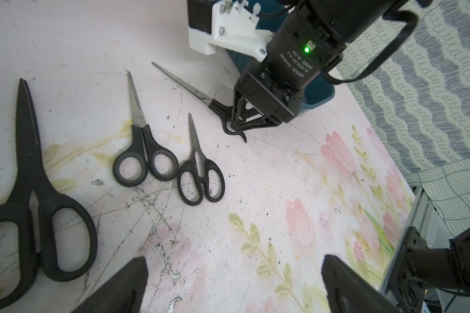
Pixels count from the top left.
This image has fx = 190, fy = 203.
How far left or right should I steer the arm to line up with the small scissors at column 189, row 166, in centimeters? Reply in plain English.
The lateral shift required before the jaws line up with the small scissors at column 189, row 166 is 5.5 centimeters left.
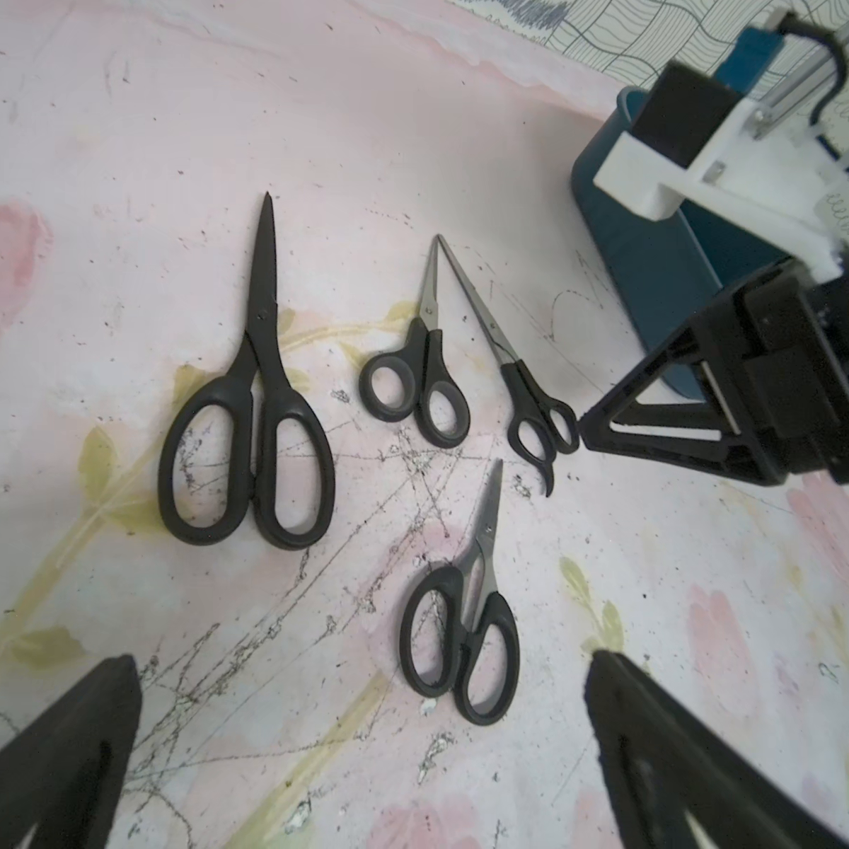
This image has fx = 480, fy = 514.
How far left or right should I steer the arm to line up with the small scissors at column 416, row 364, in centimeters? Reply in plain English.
The lateral shift required before the jaws line up with the small scissors at column 416, row 364 is 2.8 centimeters right.
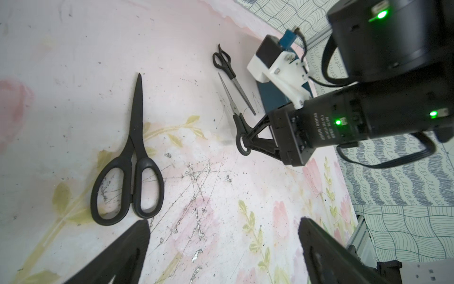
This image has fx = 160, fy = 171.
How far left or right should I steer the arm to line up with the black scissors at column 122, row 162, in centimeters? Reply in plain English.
The lateral shift required before the jaws line up with the black scissors at column 122, row 162 is 11.3 centimeters left.
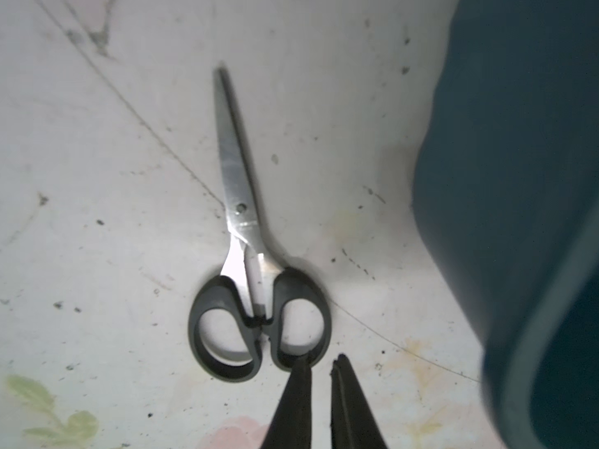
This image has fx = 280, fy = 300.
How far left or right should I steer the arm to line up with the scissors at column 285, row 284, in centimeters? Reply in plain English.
The lateral shift required before the jaws line up with the scissors at column 285, row 284 is 1.4 centimeters left.
